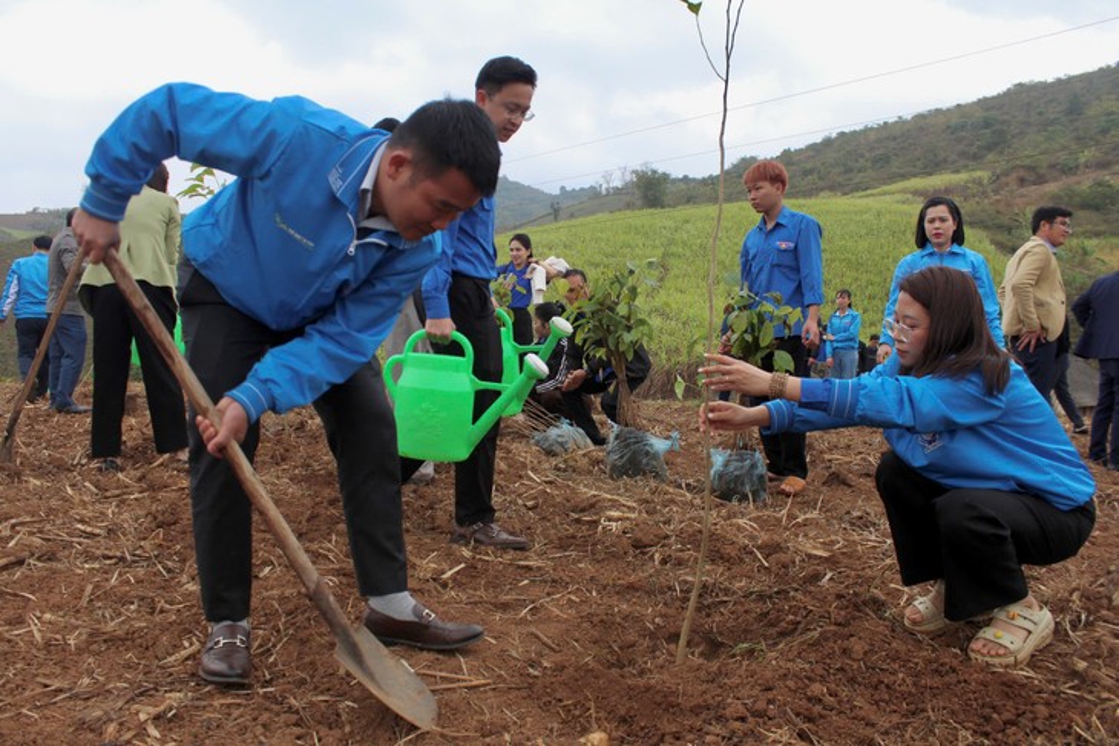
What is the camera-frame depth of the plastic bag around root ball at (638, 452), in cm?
426.2
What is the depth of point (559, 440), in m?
4.973
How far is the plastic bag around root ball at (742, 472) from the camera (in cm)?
391.2
